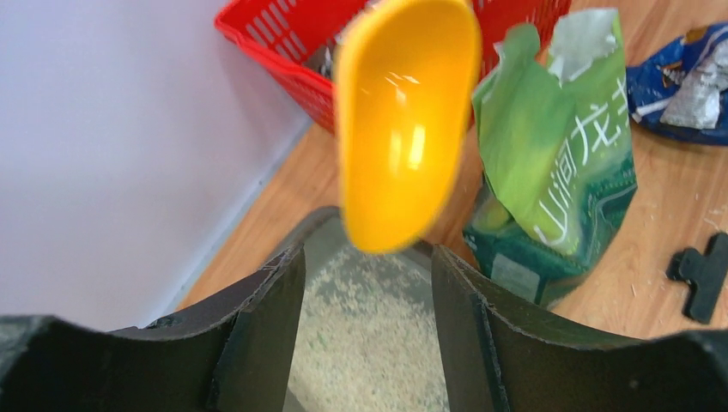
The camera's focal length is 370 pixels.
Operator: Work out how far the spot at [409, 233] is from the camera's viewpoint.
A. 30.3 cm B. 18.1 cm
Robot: B. 18.1 cm
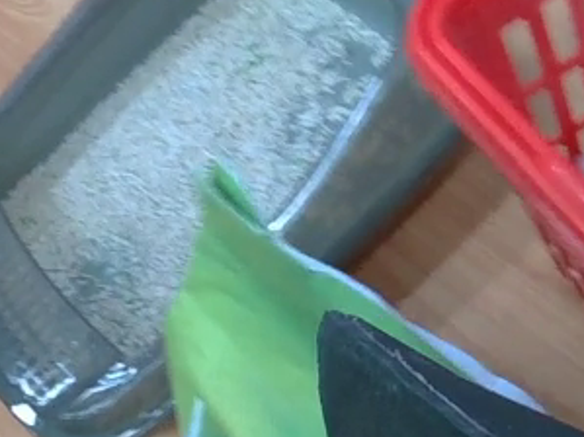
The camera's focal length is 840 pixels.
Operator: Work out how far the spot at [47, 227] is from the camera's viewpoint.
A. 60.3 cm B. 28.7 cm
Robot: A. 60.3 cm
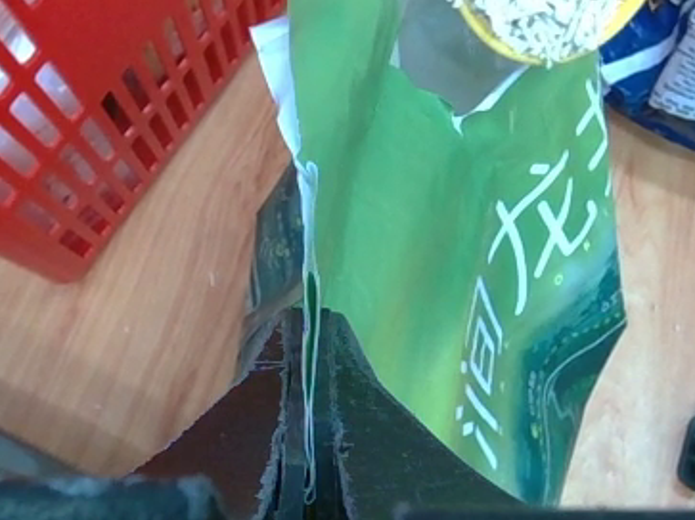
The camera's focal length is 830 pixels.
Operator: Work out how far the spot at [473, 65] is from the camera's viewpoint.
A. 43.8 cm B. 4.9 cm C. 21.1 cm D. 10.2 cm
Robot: C. 21.1 cm
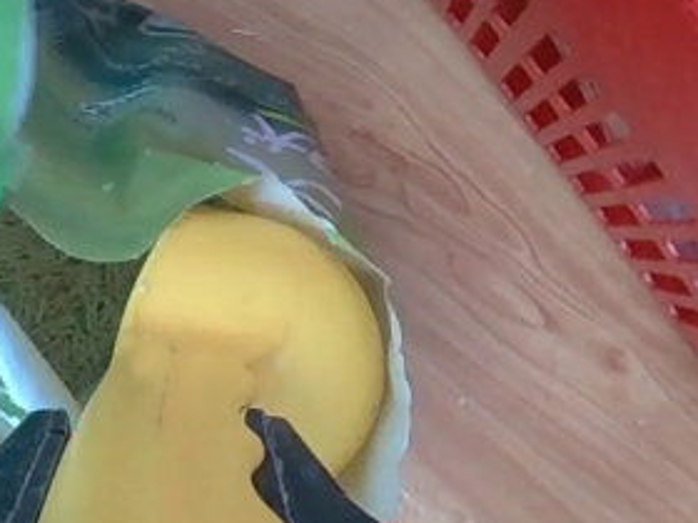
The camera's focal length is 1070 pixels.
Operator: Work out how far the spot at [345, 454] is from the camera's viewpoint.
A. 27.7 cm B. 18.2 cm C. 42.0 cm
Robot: B. 18.2 cm
